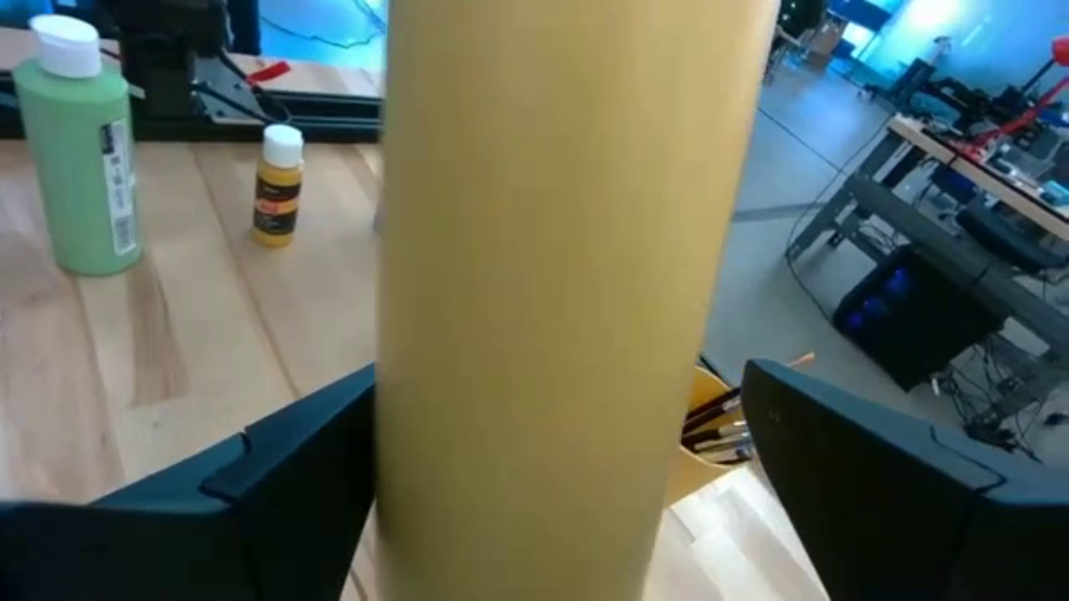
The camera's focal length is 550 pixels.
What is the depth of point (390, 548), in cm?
8.8
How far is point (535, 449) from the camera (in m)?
0.073
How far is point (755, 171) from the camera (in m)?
3.706
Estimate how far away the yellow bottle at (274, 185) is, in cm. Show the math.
True span ≈ 3.1 cm
Opposite edges: (256, 183), (299, 188)
Span in pixels = √((299 − 256)² + (188 − 183)²) = 43 px
Depth = focal length × true span / span in pixels = 550 × 3.1 / 43 = 39.7 cm
